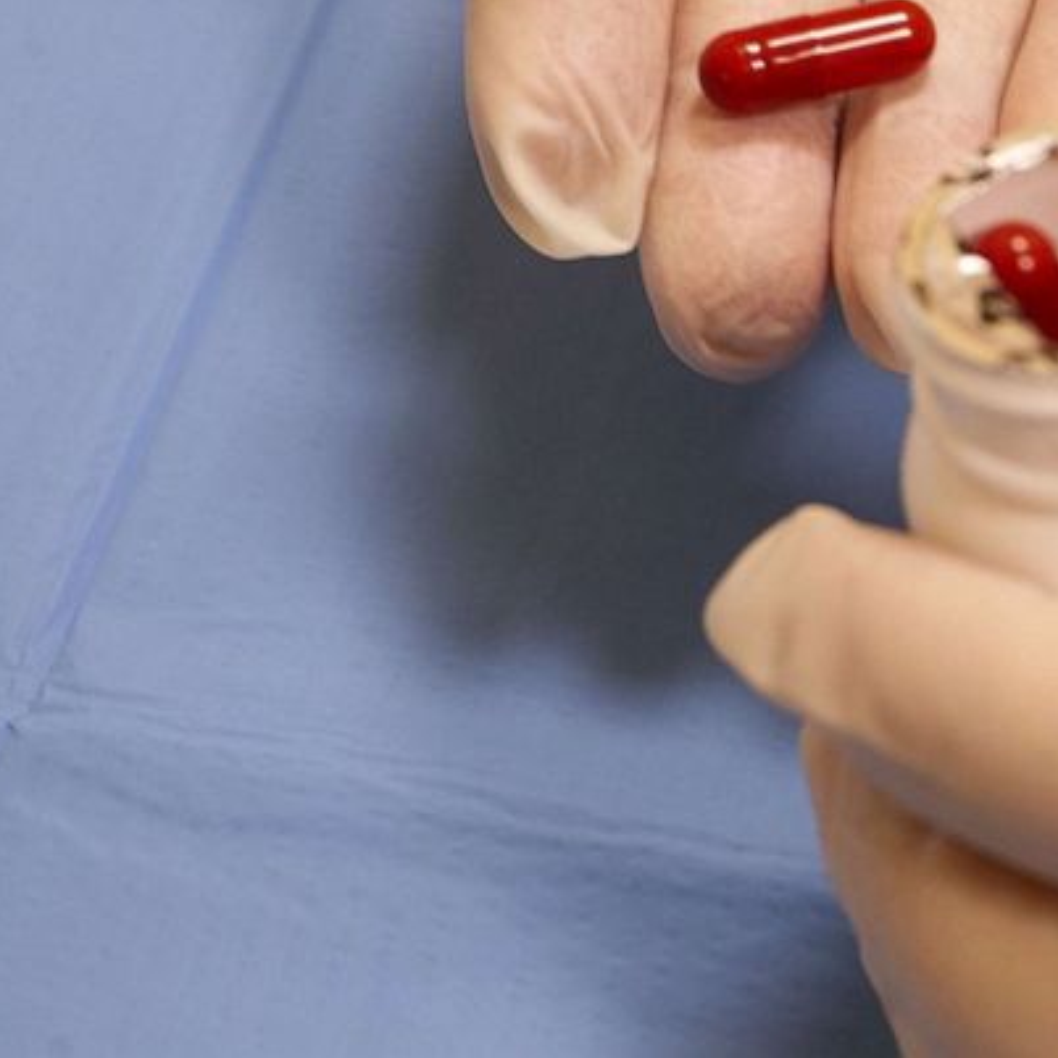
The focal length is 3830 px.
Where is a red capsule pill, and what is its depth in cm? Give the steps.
Pixel: (817, 56)
Opposite edges: (704, 80), (935, 30)
Apparent size = √((935 - 704)² + (80 - 30)²) = 236 px
Physical size ≈ 2.3 cm
Depth = focal length · physical size / apparent size = 3830 · 2.3 / 236 = 37.3 cm
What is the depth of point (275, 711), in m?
0.387
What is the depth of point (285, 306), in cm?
41.7
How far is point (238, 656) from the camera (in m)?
0.392
